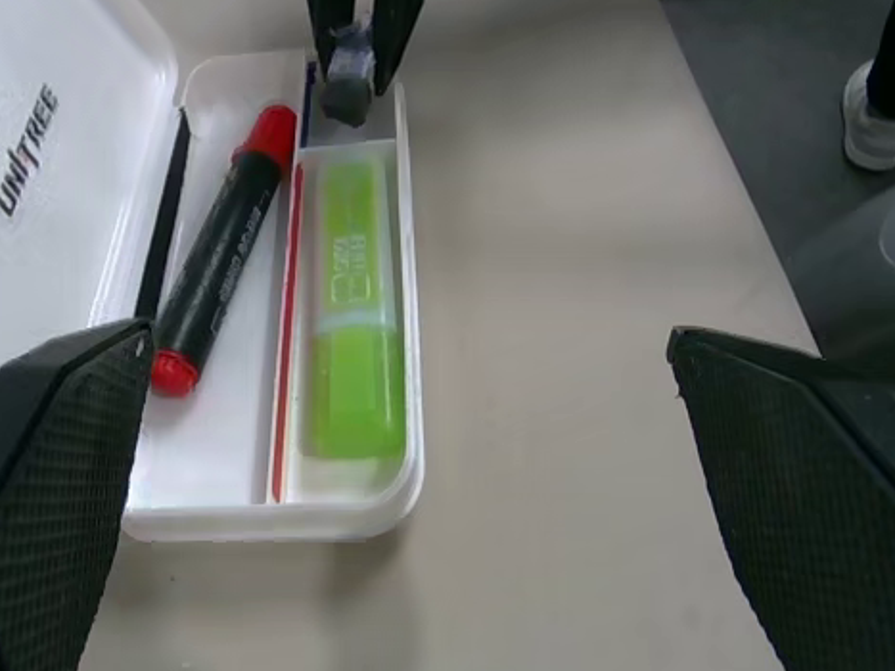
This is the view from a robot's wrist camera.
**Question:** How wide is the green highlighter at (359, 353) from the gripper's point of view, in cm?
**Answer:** 2.3 cm

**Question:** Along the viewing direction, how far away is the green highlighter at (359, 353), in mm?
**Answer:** 203 mm

